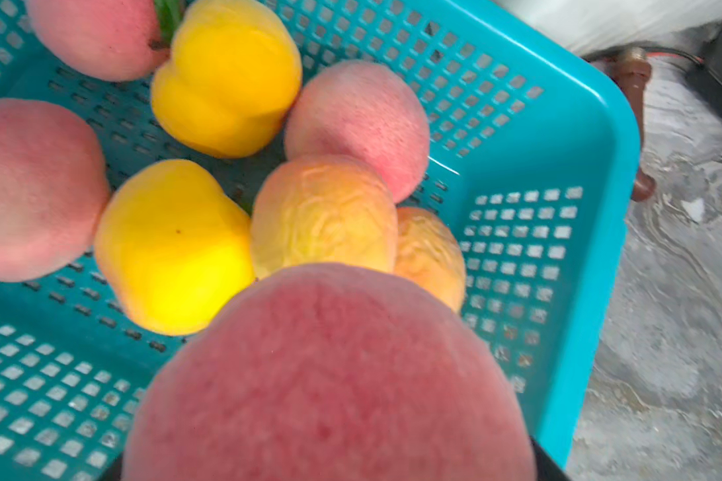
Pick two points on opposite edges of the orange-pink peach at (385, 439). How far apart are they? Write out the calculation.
Real span ≈ 6.1 cm
Opposite edges: (127, 439), (528, 439)
Span in the image = 528 - 127 = 401 px
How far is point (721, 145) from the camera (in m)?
0.367
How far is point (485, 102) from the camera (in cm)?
25.3
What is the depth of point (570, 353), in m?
0.193
